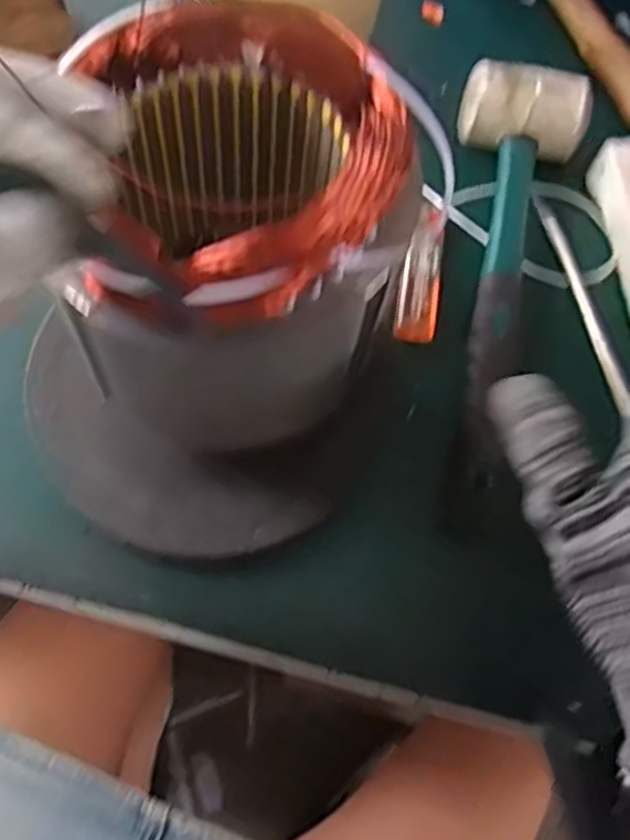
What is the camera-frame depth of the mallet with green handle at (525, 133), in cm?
41.2
